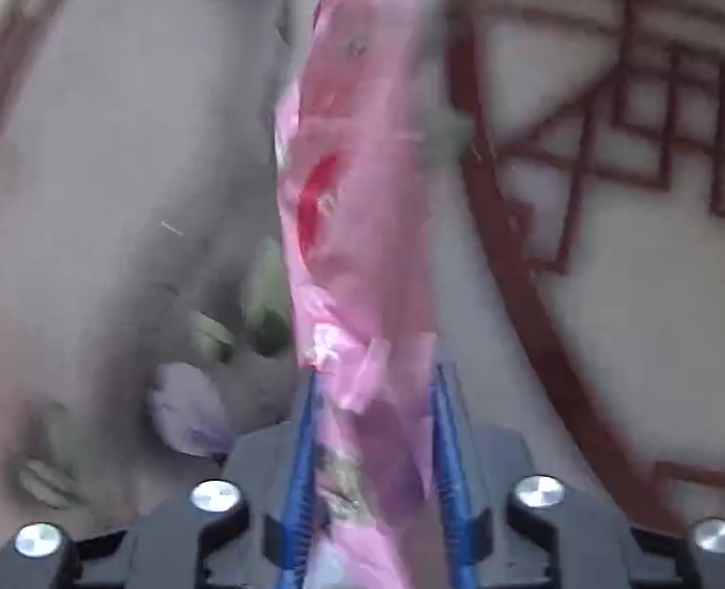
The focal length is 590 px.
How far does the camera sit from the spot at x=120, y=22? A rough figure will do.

Approx. 21 cm

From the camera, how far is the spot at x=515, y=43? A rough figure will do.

Approx. 17 cm

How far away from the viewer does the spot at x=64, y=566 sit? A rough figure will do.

Approx. 7 cm

